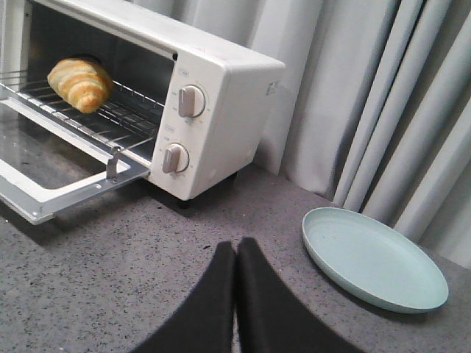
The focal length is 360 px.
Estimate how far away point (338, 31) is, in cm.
58.1
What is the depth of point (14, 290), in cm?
30.4
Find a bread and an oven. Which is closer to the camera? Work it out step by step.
Bread: at (81, 81), depth ≈ 48.4 cm
Oven: at (179, 124), depth ≈ 43.6 cm
Depths: 43.6 < 48.4
Closer to the camera: oven
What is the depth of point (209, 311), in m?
0.074
